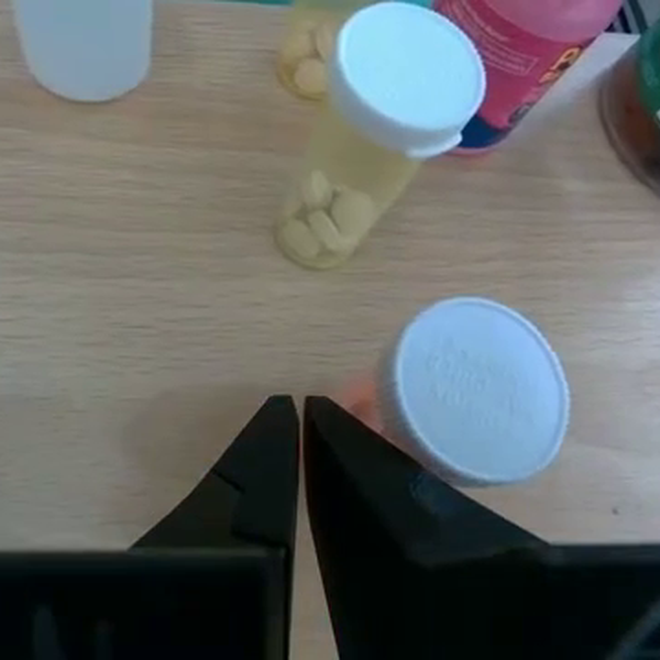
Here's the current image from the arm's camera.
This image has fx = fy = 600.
Can you tell me if the white-capped bottle at (477,389) is too wide for a gripper that opens to 5cm? (yes/no)

no

To reach the tilted pill bottle at (378,127), which vertical direction in the picture must the white-capped bottle at (477,389) travel?

up

